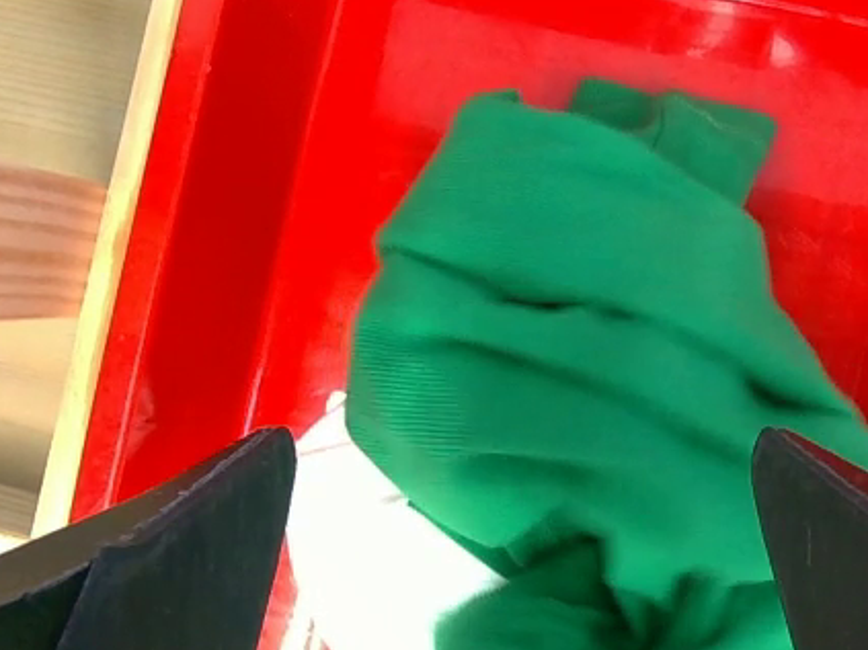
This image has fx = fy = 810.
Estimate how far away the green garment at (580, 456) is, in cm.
22.8
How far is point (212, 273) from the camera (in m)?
0.273
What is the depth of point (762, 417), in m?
0.212
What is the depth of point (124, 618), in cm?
8.7
